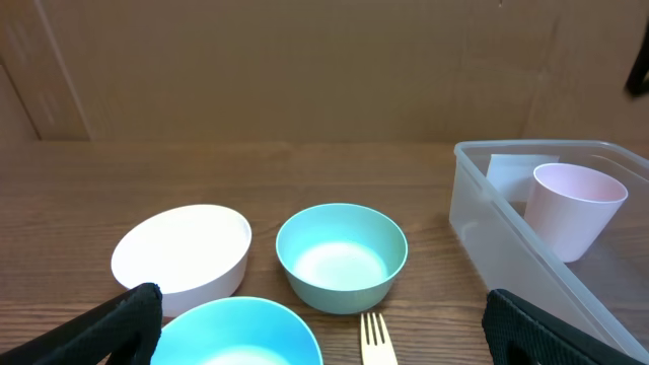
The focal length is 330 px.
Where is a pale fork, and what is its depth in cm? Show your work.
Position in the image: (379, 340)
Opposite edges: (361, 340), (390, 338)
Size in the image = √((390 - 361)² + (340 - 338)²) = 29 px
True size ≈ 2.3 cm
Distance from the camera = focal length · true size / size in the image = 330 · 2.3 / 29 = 26.2 cm
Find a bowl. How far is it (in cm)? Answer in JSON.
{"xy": [341, 242], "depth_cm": 35.6}
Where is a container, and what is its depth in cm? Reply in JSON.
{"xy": [606, 289], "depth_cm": 31.4}
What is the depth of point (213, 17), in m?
0.50
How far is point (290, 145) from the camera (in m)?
0.60
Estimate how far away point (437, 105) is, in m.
0.58
